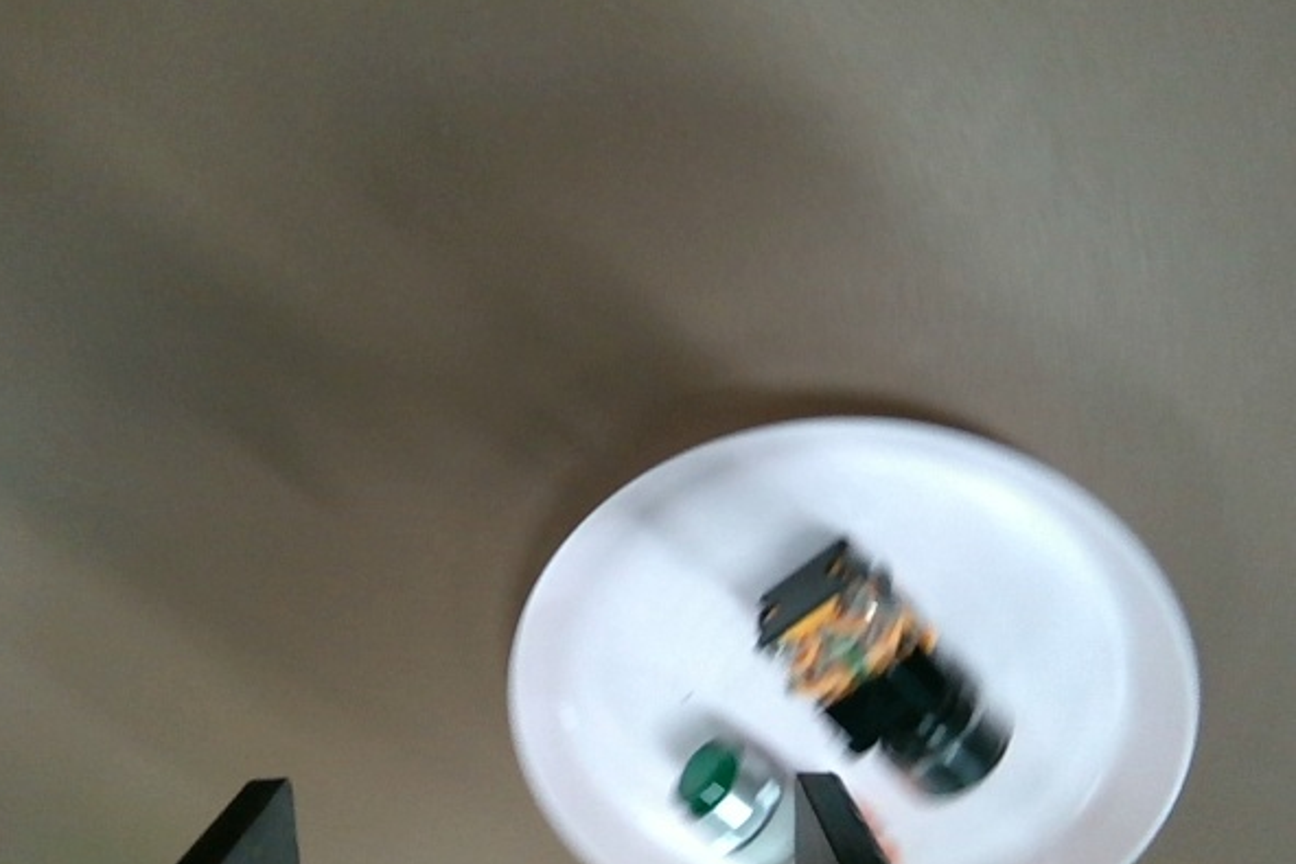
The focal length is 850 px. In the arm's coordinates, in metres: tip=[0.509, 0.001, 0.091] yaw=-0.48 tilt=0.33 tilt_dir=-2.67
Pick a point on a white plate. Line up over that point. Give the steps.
White plate: pixel (618, 611)
Going straight down, the gripper lands at: (619, 577)
Error right in the picture ≈ -0.001 m
Error up in the picture ≈ -0.012 m
Picture right, in the arm's axes = (cos(yaw), sin(yaw)) = (cos(-0.48), sin(-0.48)) = (0.887, -0.462)
Picture up, in the arm's axes = (-sin(yaw), cos(yaw)) = (0.462, 0.887)
Move = error right × picture right + error up × picture up = -0.001 × (0.887, -0.462) + (-0.012) × (0.462, 0.887) = (-0.006, -0.010) m
New position = tip + move = (0.509, 0.001) + (-0.006, -0.010) = (0.503, -0.009) m
Distance to move = √((-0.006)² + (-0.010)²) = 0.012 m
Lined up already (within 0.02 m)? 0.012 < 0.02, so yes
